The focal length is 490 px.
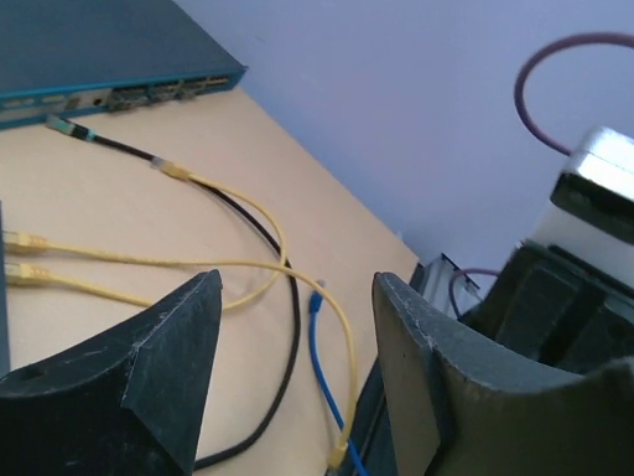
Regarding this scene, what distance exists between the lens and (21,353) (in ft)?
1.048

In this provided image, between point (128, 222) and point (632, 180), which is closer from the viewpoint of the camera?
point (632, 180)

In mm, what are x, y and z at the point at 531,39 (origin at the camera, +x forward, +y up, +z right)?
(681, 284, 307)

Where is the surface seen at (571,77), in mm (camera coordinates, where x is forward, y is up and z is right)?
(679, 228, 362)

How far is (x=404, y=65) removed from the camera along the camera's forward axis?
0.748 metres

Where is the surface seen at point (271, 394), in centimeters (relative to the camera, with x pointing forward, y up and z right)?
(43.0, -13.8, -4.0)

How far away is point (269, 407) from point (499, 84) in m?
0.571

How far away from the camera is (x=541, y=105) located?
0.705 m

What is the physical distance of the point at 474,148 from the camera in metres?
0.760

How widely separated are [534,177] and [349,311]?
1.260ft

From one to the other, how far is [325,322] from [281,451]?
17.0 cm

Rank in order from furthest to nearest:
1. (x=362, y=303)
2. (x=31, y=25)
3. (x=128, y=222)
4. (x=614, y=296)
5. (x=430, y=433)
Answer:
(x=362, y=303) > (x=31, y=25) > (x=128, y=222) > (x=614, y=296) > (x=430, y=433)

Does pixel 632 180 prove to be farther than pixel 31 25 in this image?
No

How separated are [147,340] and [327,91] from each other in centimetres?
75.9

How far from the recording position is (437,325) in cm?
9.8

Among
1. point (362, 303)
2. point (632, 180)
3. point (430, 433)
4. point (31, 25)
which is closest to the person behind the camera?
point (430, 433)

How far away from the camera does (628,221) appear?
187mm

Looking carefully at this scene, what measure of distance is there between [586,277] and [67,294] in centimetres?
34.7

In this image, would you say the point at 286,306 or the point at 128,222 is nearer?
the point at 128,222

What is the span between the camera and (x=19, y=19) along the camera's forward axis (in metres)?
0.482

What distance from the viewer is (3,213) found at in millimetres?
378

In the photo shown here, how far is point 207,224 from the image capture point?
0.525 meters

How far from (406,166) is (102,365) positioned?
2.501 ft
